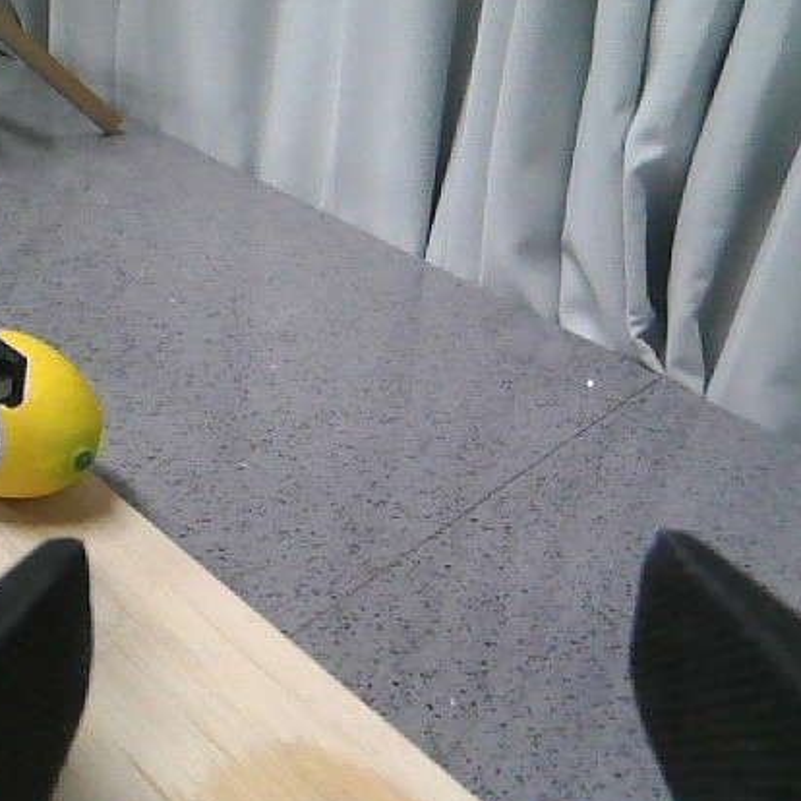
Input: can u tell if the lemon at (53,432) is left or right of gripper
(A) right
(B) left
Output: B
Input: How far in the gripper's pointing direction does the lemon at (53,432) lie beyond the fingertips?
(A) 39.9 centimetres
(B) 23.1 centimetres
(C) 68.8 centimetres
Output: B
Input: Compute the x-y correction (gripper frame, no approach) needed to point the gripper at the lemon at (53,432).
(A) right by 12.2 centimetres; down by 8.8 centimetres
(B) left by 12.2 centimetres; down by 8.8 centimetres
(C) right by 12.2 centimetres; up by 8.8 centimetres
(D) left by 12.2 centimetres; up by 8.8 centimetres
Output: B
